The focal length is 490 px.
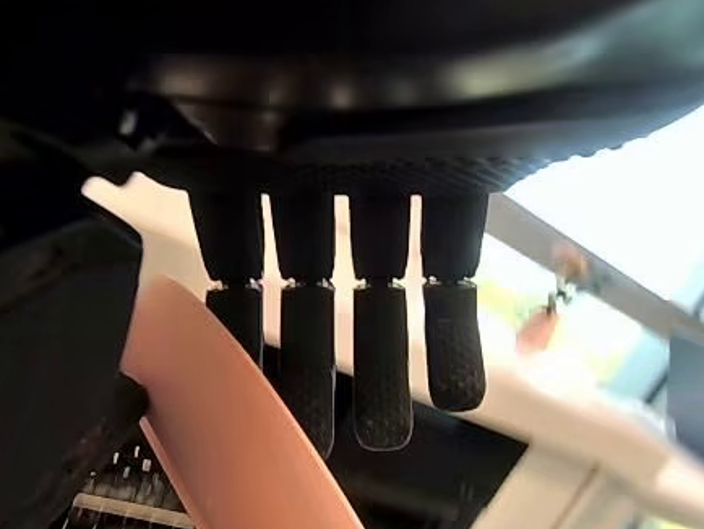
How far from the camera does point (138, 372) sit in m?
0.103

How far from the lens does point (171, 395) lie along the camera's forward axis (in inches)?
4.01

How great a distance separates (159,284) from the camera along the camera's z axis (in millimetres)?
103

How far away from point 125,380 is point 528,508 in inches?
21.78

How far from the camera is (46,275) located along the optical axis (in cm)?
6.2

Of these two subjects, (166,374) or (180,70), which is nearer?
(180,70)

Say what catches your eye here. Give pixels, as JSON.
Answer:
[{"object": "plate", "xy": [260, 481]}]

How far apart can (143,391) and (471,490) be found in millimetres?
469

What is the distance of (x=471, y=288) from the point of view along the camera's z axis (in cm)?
12.5

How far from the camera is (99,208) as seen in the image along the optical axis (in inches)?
2.63

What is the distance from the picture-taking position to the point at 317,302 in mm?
128

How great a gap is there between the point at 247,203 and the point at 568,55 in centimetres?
7.9

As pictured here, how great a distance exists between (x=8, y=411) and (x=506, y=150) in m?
0.075

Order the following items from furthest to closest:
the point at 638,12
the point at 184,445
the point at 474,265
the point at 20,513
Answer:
1. the point at 474,265
2. the point at 184,445
3. the point at 20,513
4. the point at 638,12

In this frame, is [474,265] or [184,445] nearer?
[184,445]

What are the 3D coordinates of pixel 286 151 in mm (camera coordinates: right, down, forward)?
(-9, -15, 67)

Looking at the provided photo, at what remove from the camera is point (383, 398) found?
0.415ft

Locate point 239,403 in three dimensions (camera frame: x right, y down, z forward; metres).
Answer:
(-0.023, 0.028, 0.100)
